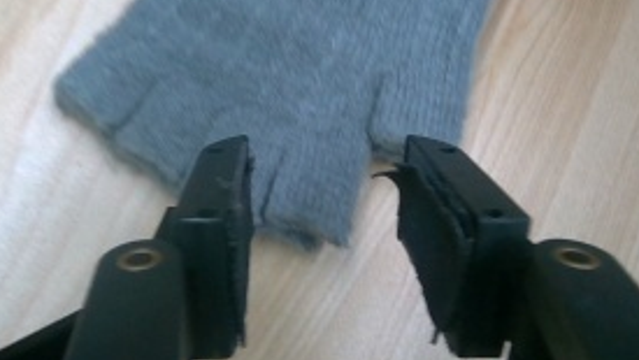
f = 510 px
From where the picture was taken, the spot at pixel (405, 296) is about 6.1 inches away.
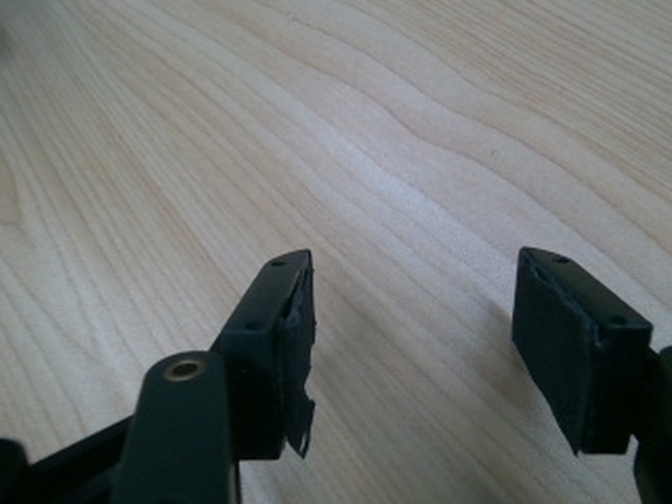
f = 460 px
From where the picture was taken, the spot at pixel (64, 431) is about 4.5 inches away.
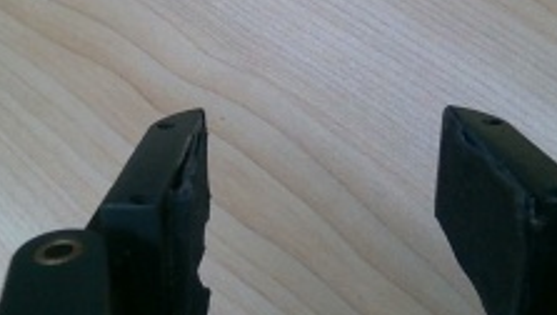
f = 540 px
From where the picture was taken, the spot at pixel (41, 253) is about 2.7 inches away.
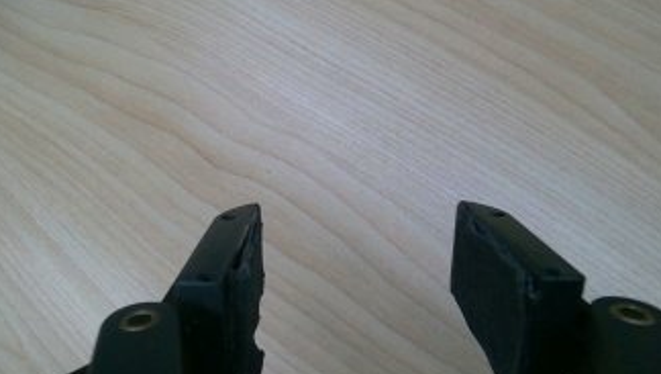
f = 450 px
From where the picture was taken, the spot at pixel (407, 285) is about 6.6 inches away.
